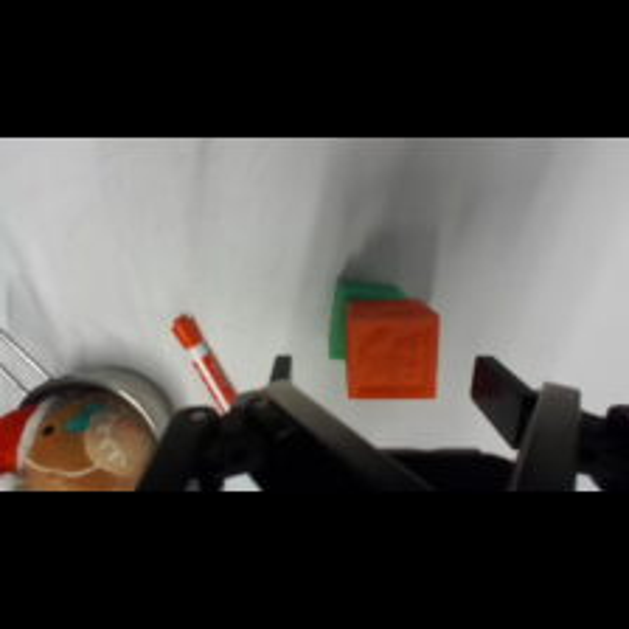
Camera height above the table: 300 millimeters
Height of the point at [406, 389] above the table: 104 millimeters
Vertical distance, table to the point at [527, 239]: 0 millimeters
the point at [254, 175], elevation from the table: 0 millimeters
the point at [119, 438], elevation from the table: 65 millimeters
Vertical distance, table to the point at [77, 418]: 63 millimeters
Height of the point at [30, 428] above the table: 74 millimeters
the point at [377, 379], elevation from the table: 104 millimeters
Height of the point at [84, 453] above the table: 79 millimeters
